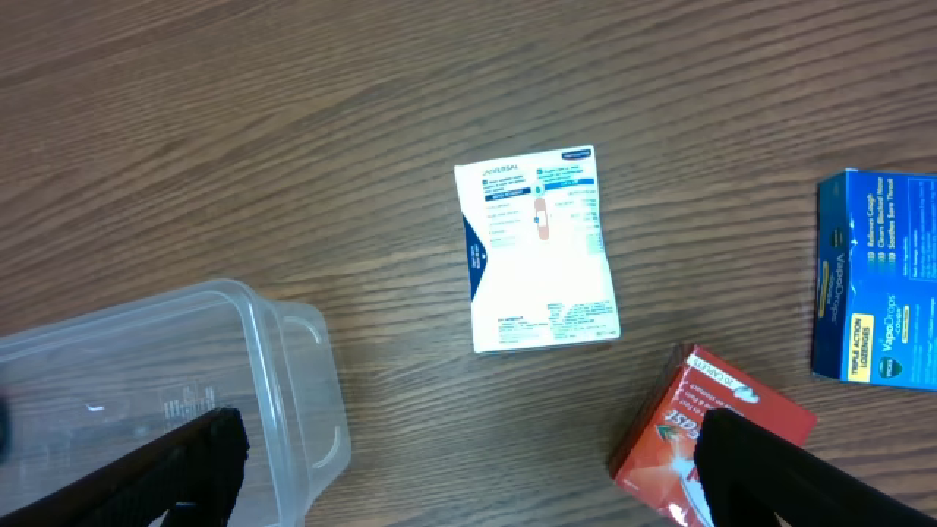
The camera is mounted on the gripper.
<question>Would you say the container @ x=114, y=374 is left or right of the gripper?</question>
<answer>Left, no doubt.</answer>
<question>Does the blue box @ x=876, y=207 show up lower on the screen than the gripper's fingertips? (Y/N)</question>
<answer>N.</answer>
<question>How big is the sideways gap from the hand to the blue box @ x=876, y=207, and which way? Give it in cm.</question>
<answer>Approximately 21.7 cm to the right.</answer>
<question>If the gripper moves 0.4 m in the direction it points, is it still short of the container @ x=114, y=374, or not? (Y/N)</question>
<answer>N</answer>
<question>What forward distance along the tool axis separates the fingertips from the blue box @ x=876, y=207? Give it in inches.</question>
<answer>6.6 in.</answer>
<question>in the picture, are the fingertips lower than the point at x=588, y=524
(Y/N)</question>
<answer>N.</answer>
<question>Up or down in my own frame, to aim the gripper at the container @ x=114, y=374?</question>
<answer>Shift down.</answer>
